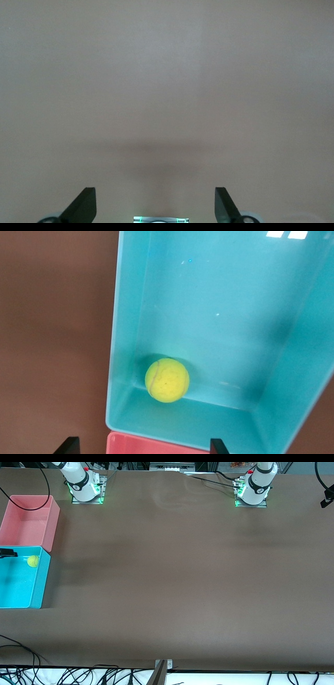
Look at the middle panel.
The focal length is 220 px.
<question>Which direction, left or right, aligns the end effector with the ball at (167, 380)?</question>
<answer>Right.</answer>
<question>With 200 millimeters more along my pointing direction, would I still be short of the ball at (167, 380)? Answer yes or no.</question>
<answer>No.</answer>
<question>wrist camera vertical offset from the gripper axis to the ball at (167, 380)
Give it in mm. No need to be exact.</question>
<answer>17 millimeters up relative to the gripper axis.</answer>
